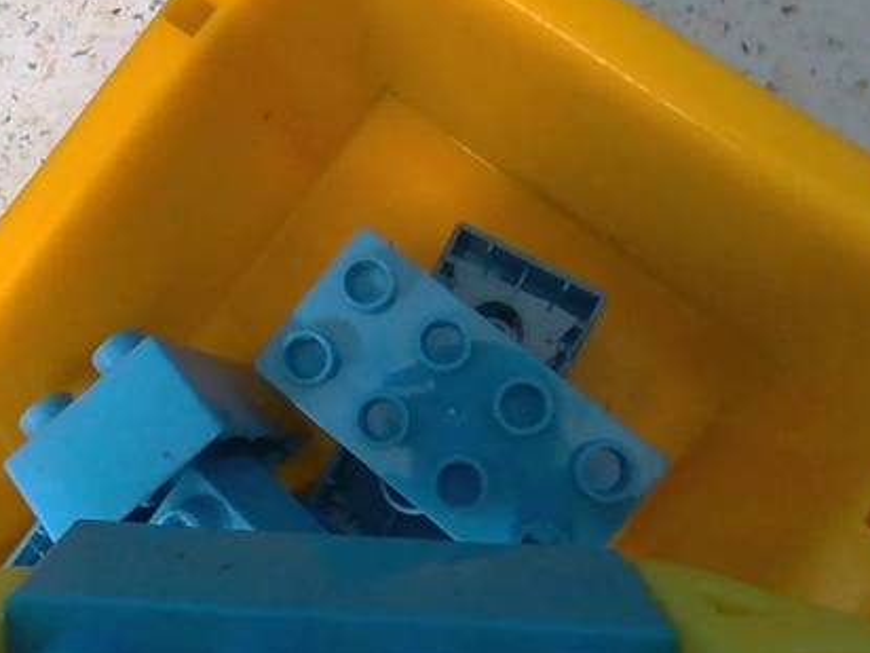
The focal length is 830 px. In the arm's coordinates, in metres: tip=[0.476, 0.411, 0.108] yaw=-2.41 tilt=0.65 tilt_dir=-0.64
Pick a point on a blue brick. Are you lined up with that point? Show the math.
Blue brick: pixel (341, 641)
Where the gripper would land if it went straight down: (334, 607)
Gap right in the picture ≈ 0.003 m
Gap up in the picture ≈ 0.001 m
Picture right, in the arm's axes = (cos(yaw), sin(yaw)) = (cos(-2.41), sin(-2.41)) = (-0.744, -0.668)
Picture up, in the arm's axes = (-sin(yaw), cos(yaw)) = (0.668, -0.744)
Move = gap right × picture right + gap up × picture up = 0.003 × (-0.744, -0.668) + 0.001 × (0.668, -0.744) = (-0.002, -0.003) m
New position = tip + move = (0.476, 0.411) + (-0.002, -0.003) = (0.474, 0.408) m
Distance to move = √((-0.002)² + (-0.003)²) = 0.004 m
Lined up (within 0.02 m)? 0.004 < 0.02, so yes
